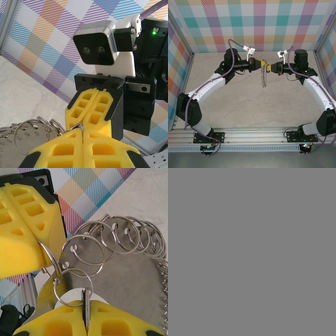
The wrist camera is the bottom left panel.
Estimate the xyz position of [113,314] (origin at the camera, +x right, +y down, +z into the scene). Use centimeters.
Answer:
(1.2, 2.5, 7.6)

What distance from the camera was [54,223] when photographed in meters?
0.102

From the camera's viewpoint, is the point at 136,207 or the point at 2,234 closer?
the point at 2,234

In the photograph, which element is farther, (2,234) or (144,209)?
(144,209)

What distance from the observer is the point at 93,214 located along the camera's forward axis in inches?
30.32

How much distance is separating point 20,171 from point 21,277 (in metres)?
0.465

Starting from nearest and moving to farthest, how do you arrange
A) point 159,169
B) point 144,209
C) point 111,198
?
1. point 144,209
2. point 159,169
3. point 111,198

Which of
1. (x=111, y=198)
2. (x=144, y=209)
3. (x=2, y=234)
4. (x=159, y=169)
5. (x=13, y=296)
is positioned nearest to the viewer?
(x=2, y=234)

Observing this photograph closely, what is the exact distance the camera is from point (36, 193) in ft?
0.383

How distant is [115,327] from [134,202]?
2.041ft

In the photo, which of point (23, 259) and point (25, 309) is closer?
point (23, 259)

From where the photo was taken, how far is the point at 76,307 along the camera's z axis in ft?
0.275

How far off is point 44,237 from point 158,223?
1.604 ft

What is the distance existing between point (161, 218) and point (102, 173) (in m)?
0.380

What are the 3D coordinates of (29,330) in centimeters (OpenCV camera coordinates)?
(-1.9, 2.8, 6.6)

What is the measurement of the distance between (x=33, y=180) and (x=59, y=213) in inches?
1.66

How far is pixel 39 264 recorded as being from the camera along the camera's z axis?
8.9 cm

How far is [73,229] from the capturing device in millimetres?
842

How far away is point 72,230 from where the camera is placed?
84.1cm

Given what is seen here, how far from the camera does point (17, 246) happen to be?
0.282 ft

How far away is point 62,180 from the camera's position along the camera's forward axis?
2.376 ft

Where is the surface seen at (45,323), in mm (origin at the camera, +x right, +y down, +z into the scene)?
(-14, 27, 71)

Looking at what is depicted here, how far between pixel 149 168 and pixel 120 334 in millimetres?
756
